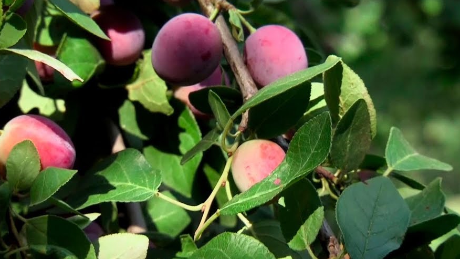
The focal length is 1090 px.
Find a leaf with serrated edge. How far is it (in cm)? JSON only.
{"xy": [290, 166], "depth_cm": 51.8}
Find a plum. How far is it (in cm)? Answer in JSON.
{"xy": [40, 139], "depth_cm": 55.0}
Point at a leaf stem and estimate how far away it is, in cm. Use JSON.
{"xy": [211, 199], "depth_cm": 55.0}
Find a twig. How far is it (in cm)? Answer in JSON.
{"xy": [209, 8], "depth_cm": 61.6}
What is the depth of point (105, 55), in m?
0.64
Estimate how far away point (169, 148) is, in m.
0.64
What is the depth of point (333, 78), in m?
0.56
